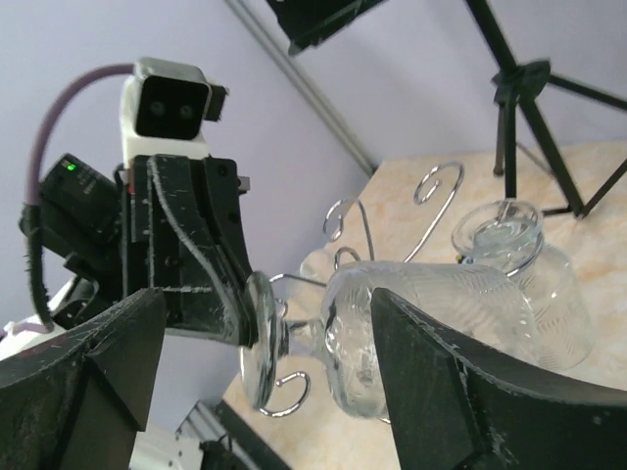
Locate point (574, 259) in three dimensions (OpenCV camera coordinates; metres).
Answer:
(0.362, 0.035, 0.620)

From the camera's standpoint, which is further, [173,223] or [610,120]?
[610,120]

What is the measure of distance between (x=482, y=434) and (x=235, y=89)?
945 millimetres

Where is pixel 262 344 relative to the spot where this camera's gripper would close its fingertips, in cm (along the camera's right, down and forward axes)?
(-0.4, 2.2, 2.1)

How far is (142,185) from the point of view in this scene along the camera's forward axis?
0.231 meters

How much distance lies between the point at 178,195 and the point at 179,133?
54 mm

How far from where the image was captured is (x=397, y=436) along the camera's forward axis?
120 millimetres

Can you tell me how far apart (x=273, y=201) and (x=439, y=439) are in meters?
0.935

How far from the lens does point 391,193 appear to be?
1.003m

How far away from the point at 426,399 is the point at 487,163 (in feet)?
2.779

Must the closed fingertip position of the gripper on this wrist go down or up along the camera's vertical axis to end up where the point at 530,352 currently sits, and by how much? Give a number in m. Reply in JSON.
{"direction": "down", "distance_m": 0.027}

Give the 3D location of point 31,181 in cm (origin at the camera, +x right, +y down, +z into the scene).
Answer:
(-19.1, -3.6, 27.0)

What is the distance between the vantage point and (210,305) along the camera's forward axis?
0.664 feet

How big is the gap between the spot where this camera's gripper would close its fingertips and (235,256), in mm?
68

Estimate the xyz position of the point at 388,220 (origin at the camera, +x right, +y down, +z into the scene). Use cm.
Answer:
(16.1, -3.1, 94.3)

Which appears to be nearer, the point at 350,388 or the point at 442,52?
the point at 350,388

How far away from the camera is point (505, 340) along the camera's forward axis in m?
0.177

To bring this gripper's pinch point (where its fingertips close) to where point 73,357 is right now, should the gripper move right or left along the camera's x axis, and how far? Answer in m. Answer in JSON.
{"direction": "left", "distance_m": 0.031}

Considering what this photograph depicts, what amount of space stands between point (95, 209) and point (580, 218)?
65.0 cm

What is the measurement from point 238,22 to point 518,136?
0.620 meters

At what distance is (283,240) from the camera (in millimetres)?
1034

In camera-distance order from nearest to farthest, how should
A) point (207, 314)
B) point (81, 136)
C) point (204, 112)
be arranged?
point (207, 314), point (204, 112), point (81, 136)

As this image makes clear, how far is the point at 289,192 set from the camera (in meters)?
1.032

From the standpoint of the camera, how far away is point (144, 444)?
0.548 metres

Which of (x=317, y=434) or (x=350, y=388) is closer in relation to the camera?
(x=350, y=388)

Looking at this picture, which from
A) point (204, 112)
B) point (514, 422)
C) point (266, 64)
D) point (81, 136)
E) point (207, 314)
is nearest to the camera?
point (514, 422)

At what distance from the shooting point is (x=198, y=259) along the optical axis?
0.216m
